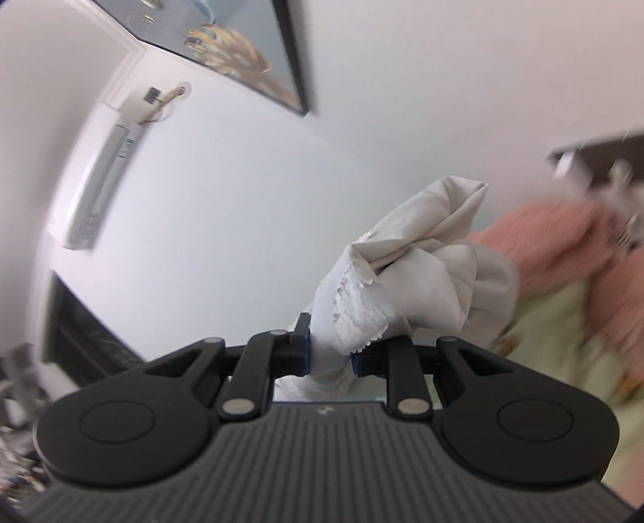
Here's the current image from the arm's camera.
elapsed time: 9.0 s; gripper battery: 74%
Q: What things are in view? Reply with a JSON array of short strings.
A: ["black gripper", "whitish cloth", "wall-mounted air conditioner", "framed picture", "fluffy pink fabric", "pale green fabric", "white wall"]
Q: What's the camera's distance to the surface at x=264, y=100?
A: 1253 millimeters.
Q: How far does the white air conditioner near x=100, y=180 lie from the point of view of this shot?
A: 1256 millimeters.
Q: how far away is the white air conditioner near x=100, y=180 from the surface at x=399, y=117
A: 1521 millimeters.
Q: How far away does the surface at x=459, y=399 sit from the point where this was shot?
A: 56 millimeters.
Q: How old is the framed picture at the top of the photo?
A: The photo doesn't show how old the picture is, so I can't tell.
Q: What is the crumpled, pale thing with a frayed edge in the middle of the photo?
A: It is a piece of whitish cloth, held between the gripper's jaws.
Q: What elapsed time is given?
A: The elapsed time given is 9.0 s.
